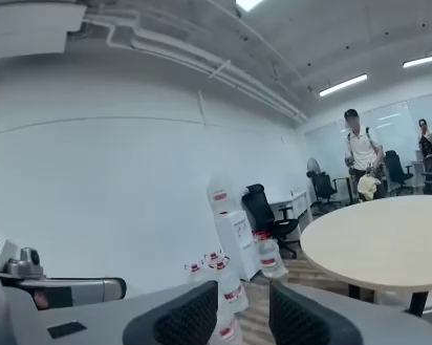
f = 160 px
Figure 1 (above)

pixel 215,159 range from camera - 2.44 meters
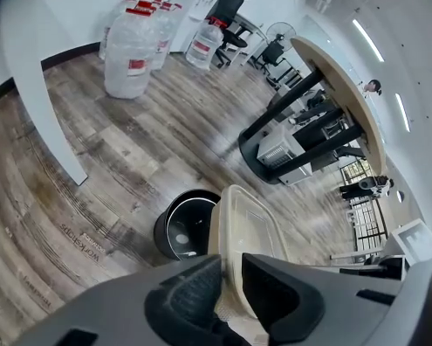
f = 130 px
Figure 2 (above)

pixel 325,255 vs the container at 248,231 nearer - the container at 248,231
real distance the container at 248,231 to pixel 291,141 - 1.05 meters
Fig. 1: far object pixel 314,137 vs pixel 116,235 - pixel 314,137
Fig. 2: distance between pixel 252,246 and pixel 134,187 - 0.58 meters
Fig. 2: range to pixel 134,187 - 0.55 meters
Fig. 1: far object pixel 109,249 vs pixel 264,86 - pixel 264,86
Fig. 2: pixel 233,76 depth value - 1.86 meters
